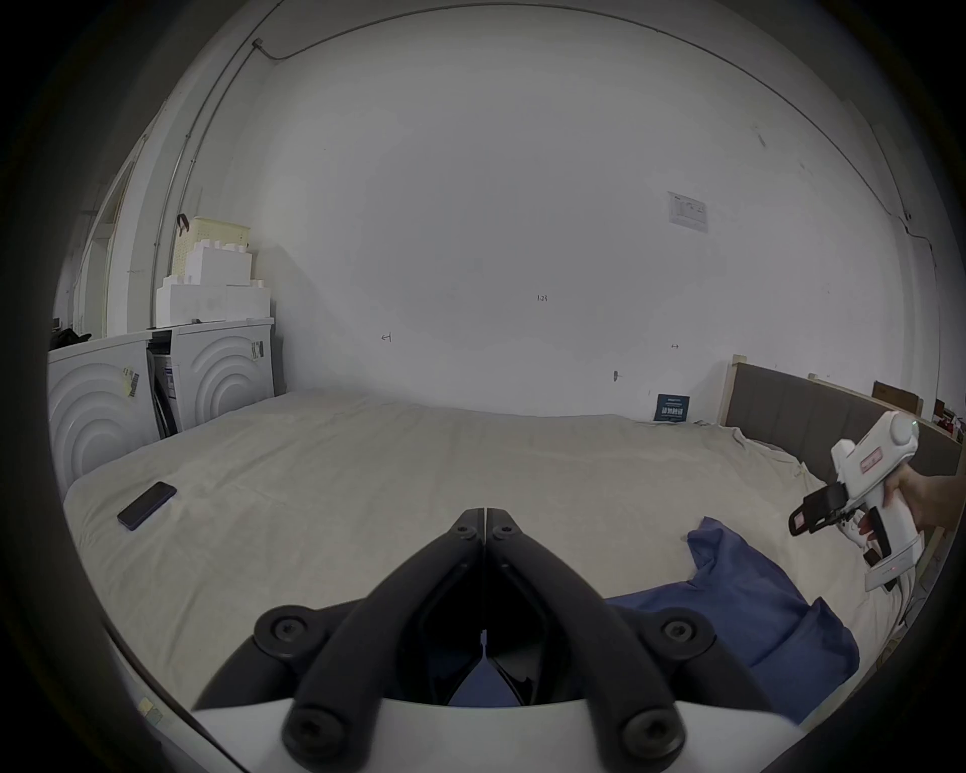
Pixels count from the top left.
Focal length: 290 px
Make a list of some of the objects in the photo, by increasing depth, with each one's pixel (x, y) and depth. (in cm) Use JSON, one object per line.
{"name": "white foam block", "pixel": [247, 301], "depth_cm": 96.2}
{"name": "dark blue box", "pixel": [669, 407], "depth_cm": 110.7}

